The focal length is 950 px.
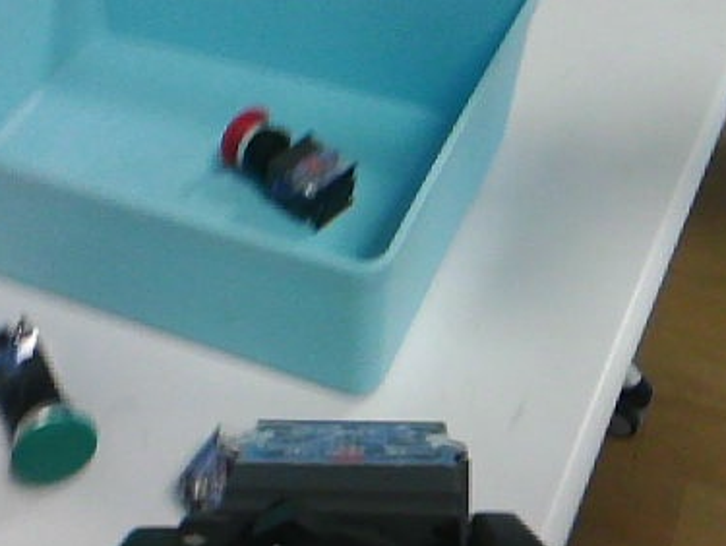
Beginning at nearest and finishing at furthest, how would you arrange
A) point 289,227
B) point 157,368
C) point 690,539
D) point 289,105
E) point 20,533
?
point 20,533, point 157,368, point 289,227, point 289,105, point 690,539

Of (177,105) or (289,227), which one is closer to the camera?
(289,227)

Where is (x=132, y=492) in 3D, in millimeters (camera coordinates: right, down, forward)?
(-103, 98, 422)

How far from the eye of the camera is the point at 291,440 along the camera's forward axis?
116 mm

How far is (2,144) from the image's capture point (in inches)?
22.15

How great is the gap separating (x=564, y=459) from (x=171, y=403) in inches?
7.28

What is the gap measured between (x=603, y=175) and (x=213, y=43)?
26.0 cm

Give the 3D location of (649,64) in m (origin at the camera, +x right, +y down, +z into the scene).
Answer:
(0.182, -0.132, 0.612)

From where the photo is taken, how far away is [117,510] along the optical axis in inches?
16.39

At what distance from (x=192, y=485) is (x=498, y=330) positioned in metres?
0.167

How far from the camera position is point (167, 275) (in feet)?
1.395

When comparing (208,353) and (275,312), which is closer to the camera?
(275,312)

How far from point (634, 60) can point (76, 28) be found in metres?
0.354

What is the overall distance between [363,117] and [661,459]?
2.877 feet

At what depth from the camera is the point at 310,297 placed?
395mm

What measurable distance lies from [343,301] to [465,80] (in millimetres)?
231

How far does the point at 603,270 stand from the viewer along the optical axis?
49.9cm

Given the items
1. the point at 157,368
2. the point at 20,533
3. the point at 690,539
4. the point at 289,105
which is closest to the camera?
the point at 20,533

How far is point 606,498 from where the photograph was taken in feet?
4.057

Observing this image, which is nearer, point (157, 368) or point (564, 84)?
point (157, 368)

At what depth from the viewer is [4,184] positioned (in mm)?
416

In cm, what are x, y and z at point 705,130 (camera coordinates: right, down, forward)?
(20.3, -8.4, 57.1)

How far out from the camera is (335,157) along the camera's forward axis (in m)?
0.511
